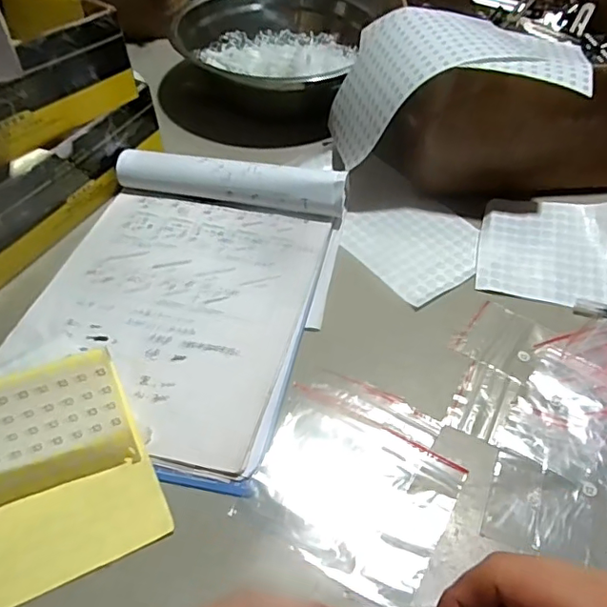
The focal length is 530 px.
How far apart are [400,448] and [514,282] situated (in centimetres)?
20.3

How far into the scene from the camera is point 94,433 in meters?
0.35

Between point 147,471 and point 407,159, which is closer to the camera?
point 147,471

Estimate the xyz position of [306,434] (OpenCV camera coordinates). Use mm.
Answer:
(2, 93, 370)

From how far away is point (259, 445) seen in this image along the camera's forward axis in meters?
0.36

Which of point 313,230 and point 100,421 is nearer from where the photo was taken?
point 100,421

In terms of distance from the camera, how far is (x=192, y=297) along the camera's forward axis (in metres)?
0.46

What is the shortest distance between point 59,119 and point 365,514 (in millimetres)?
406

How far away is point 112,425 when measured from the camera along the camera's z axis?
13.85 inches

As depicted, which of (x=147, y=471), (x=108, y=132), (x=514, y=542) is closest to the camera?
(x=514, y=542)

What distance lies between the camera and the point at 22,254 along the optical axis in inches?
18.96

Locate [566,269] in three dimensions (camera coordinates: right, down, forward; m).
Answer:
(0.240, -0.031, 0.470)

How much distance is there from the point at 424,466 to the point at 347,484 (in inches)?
2.20

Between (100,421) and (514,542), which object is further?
(100,421)

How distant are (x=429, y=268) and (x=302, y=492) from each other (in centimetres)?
24.6

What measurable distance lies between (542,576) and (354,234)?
369 mm

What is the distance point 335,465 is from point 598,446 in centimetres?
19.1

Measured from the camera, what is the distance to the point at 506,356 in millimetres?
416

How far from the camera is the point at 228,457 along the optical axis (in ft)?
1.17

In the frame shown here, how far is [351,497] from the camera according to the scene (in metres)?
0.34

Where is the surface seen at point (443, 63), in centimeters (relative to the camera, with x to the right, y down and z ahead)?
(12.1, -20.3, 47.0)

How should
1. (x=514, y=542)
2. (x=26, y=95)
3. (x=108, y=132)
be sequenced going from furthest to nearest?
(x=108, y=132) → (x=26, y=95) → (x=514, y=542)

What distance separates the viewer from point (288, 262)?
0.48 metres
